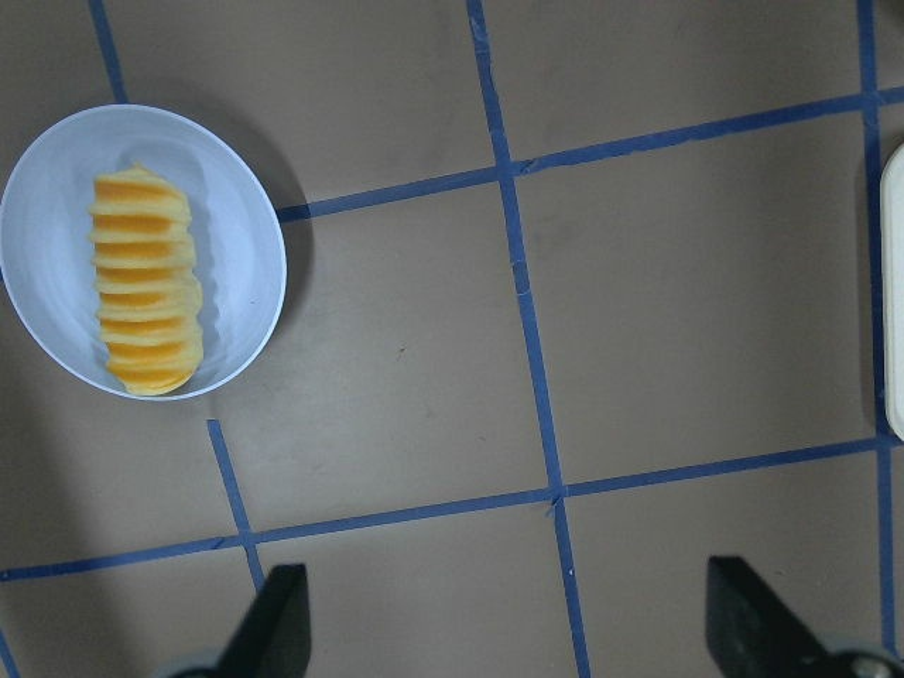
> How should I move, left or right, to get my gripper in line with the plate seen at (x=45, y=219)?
left
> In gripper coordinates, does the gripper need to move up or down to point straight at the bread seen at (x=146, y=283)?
up
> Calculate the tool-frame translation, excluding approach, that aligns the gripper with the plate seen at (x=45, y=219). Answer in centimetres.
29.7 centimetres to the left, 10.7 centimetres up
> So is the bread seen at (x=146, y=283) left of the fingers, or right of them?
left
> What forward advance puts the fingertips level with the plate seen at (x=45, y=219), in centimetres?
approximately 30.8 centimetres
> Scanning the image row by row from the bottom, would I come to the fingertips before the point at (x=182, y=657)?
no
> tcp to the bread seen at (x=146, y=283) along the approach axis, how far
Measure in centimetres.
approximately 27.4 centimetres
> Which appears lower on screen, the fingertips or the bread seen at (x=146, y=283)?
the fingertips
